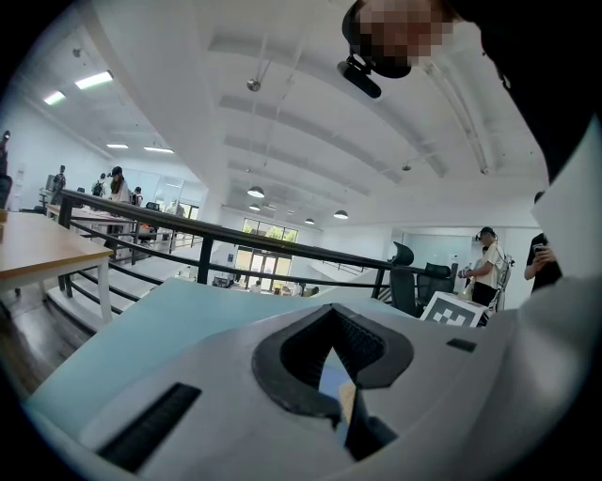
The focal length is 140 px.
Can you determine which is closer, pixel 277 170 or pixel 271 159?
pixel 271 159

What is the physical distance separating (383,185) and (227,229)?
5409mm

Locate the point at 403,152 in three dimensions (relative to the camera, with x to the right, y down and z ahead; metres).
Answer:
(2.653, -2.124, 2.804)

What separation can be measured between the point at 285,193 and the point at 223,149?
3.181m

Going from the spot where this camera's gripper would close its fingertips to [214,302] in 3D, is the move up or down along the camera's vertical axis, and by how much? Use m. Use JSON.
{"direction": "down", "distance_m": 0.186}

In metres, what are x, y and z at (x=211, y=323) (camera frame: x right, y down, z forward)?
(-0.242, 0.244, 0.317)

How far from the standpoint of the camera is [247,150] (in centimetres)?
389.2

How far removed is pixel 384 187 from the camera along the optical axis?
459.3 cm

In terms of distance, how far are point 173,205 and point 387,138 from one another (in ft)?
21.434

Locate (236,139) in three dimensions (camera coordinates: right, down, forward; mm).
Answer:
(-1895, -2942, 3608)

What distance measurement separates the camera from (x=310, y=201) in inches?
264.44

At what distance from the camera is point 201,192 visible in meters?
4.304

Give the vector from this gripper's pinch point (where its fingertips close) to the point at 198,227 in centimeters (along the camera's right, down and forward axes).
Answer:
(-57.7, -9.8, 58.9)

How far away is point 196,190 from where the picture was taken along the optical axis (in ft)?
13.876

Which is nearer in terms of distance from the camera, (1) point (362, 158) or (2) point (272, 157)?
(1) point (362, 158)

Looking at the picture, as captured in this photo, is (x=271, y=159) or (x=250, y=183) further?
(x=250, y=183)

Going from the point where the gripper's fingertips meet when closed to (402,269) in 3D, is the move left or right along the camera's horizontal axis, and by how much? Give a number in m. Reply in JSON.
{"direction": "right", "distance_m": 0.817}

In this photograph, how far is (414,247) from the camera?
4296 mm

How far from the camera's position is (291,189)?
6.150 meters

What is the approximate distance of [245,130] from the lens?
3199 millimetres

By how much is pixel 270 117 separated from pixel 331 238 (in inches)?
214.62

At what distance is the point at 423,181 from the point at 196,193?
25.074 feet

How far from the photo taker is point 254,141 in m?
3.669

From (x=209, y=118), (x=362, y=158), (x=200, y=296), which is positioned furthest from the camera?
(x=362, y=158)

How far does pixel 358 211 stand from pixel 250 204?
4859 mm

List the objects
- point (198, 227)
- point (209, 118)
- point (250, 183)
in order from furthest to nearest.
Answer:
point (250, 183) > point (209, 118) > point (198, 227)

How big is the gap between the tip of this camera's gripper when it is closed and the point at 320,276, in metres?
6.858
